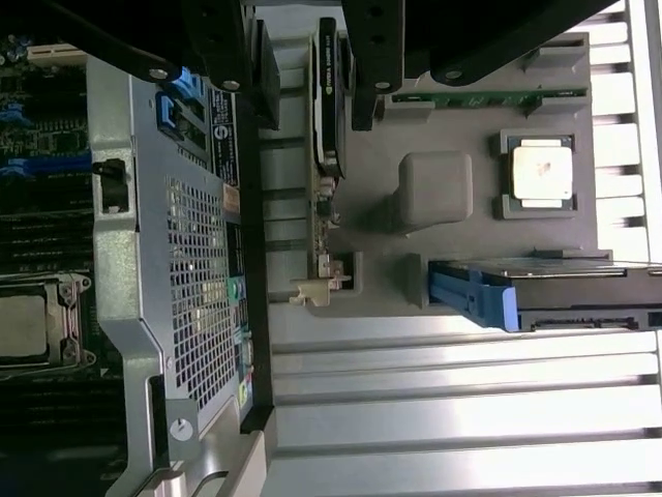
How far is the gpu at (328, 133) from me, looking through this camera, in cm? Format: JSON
{"answer_cm": 23.4}
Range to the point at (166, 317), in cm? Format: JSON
{"answer_cm": 16.5}
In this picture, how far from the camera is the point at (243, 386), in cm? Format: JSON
{"answer_cm": 27.4}
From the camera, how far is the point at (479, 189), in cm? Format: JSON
{"answer_cm": 30.8}
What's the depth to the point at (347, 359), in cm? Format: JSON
{"answer_cm": 31.3}
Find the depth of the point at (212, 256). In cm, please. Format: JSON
{"answer_cm": 23.1}
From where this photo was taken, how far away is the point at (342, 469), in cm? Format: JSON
{"answer_cm": 30.9}
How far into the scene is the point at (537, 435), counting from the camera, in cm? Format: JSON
{"answer_cm": 30.9}
